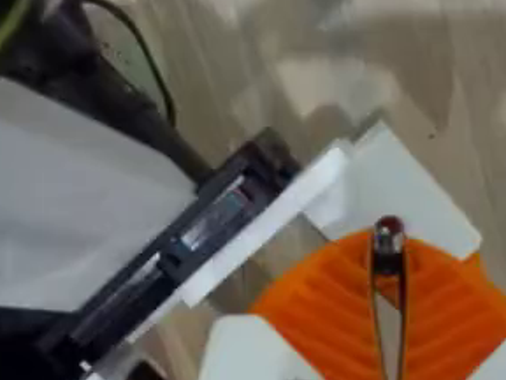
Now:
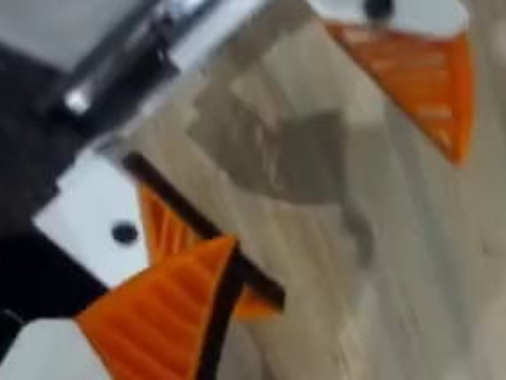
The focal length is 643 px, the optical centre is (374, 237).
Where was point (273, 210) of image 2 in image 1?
hidden
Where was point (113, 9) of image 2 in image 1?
[112, 254]
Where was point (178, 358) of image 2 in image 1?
on the gripper
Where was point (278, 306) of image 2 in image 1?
out of view
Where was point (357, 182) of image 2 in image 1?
hidden
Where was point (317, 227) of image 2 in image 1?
out of view
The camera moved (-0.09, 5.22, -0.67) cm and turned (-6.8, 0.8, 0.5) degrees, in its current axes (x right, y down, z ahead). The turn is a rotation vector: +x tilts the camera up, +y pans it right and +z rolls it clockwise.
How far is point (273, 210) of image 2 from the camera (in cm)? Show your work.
Same point in image 1: hidden, so can't triangulate
Estimated depth ≈ 43.7 cm
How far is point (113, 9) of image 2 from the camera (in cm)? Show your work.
Same point in image 1: (112, 254)
Lens distortion: small
With the camera's turn undone = (112, 254) rotated by (6.8, -0.8, -0.5) degrees = (100, 180)
Disparity in y = 180 - 9 = 171 px
Pixels from centre = 180 - 237 = -57 px
Depth = (focal length · move down - pixels from centre · move ahead) / disparity = (643 · 5.22 - (-57) · (-0.67)) / 171 = (3356.46 - 38.19) / 171 = 3318.27 / 171 = 19.4 cm
